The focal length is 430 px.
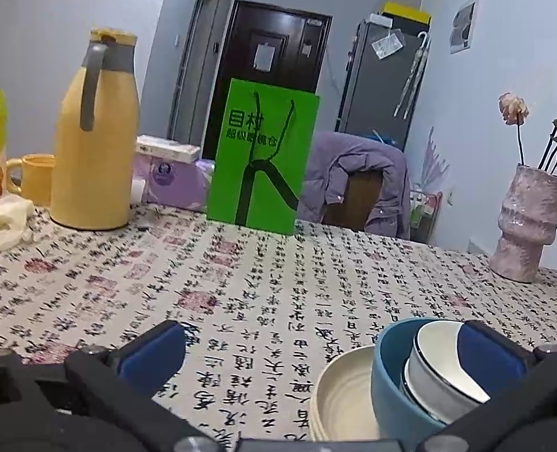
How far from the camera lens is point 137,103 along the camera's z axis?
25.99 inches

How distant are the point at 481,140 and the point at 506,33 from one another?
56.6 cm

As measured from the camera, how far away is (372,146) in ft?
4.95

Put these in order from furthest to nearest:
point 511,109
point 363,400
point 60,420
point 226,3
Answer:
point 226,3 → point 511,109 → point 363,400 → point 60,420

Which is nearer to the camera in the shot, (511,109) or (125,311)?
(125,311)

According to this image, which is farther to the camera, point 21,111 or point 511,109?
point 21,111

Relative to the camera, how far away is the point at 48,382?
0.08 metres

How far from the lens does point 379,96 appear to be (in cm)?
324.2

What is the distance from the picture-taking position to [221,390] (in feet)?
1.18

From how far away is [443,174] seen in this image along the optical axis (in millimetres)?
2351

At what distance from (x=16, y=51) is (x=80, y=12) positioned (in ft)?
2.12

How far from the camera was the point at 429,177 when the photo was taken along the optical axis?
2.58m

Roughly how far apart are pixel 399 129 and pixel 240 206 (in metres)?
2.78

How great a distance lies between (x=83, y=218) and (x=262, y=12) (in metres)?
4.83

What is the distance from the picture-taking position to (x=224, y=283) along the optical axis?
57.4cm

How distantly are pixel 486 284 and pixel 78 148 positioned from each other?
76.0 centimetres

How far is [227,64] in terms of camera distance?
4.91 meters

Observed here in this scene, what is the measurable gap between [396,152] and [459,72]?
4.150 ft

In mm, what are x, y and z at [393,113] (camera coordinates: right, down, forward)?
(912, -909, 3269)

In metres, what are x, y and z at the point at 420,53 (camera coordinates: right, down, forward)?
(1.124, -1.395, 3.118)

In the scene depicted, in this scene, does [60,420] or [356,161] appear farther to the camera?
[356,161]

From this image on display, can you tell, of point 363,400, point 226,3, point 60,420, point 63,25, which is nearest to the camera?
point 60,420

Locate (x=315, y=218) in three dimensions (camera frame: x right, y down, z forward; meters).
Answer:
(0.130, -0.025, 1.499)
